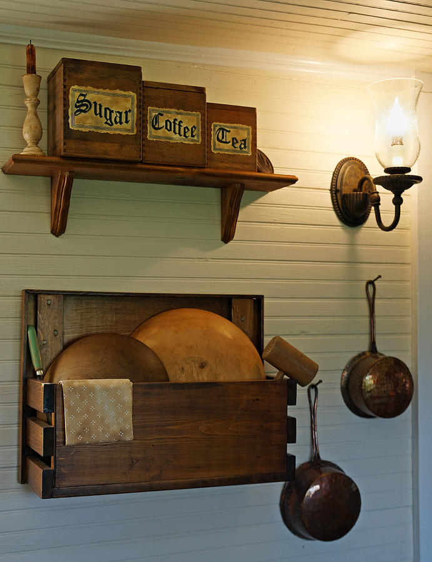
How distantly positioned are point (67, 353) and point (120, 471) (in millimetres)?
377

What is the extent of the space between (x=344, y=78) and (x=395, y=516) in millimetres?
1507

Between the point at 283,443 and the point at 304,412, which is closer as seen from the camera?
the point at 283,443

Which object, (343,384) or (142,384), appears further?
(343,384)

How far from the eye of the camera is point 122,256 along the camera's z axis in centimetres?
204

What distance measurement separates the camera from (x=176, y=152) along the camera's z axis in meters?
1.88

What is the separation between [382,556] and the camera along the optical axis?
7.51 ft

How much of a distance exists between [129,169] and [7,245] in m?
0.42

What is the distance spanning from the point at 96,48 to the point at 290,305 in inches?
39.3

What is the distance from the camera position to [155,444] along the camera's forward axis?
5.63 ft

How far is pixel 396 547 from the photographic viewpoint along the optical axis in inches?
90.9

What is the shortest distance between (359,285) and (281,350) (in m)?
0.56

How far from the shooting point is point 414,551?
7.62 ft

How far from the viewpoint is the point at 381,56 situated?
2.22 meters

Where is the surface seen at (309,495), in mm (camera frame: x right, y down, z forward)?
(288, 664, 2100)

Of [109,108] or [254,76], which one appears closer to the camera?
[109,108]

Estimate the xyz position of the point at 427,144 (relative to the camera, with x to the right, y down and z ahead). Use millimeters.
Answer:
(741, -479, 2379)

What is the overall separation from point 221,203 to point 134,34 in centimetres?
57

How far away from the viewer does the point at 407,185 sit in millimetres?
2070

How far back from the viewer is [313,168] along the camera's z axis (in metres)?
2.27

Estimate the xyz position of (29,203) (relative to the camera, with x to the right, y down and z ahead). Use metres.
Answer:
(-0.54, -0.22, 1.95)
